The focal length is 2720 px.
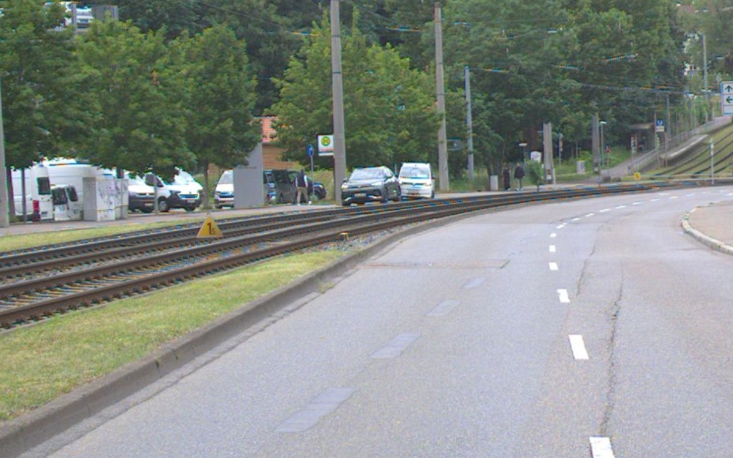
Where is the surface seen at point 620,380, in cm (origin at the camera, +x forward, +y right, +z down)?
(1872, 176, 104)

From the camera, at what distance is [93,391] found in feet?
55.7

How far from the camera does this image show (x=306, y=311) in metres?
27.7

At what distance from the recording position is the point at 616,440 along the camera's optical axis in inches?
582

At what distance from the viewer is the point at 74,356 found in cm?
2027

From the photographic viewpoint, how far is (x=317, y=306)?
2883 centimetres

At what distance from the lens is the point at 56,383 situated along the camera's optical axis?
17962 millimetres

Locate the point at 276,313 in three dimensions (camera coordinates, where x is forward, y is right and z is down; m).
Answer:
(26.02, -0.86, 0.80)

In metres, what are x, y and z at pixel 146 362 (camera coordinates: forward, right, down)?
(19.18, -1.54, 0.93)

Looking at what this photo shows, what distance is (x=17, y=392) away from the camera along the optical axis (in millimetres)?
17452

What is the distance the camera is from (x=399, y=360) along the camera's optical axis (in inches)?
810

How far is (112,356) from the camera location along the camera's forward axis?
2015 cm
